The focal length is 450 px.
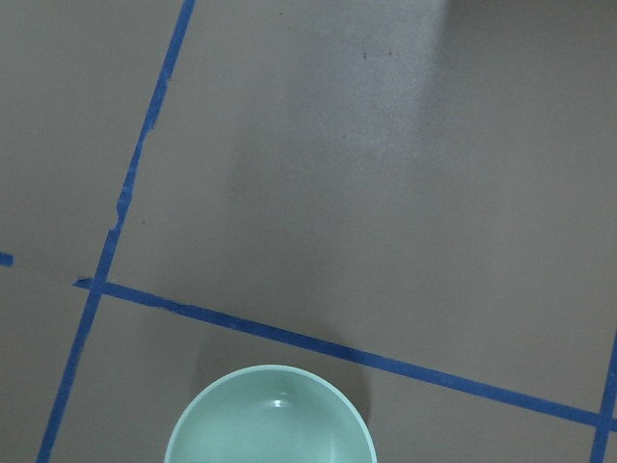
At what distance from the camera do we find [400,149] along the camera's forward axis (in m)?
0.355

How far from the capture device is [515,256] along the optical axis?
0.345m

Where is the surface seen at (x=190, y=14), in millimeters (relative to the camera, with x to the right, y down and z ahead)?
(-99, -179, 370)

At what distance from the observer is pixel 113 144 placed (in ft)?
1.176

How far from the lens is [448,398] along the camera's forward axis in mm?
335

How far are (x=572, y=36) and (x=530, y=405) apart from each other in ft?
0.973

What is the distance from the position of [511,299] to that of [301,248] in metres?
0.166

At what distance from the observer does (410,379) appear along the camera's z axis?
1.104 ft

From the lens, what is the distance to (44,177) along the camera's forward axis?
35.6 centimetres

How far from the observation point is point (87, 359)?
1.115 ft

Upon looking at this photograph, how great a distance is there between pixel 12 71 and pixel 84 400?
0.272 meters

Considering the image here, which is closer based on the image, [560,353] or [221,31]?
[560,353]

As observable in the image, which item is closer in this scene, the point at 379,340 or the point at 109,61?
the point at 379,340

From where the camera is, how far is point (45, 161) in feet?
1.172

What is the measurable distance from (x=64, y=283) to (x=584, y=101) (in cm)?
43.7

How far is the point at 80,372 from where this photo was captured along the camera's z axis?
33.9 centimetres

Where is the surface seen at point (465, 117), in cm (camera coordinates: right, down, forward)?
(12.5, -9.0, 35.7)

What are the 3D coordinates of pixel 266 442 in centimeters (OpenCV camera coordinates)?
(-3.2, 15.5, 32.6)

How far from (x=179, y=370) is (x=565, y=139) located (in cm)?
35.2

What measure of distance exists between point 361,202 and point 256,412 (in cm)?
17.6
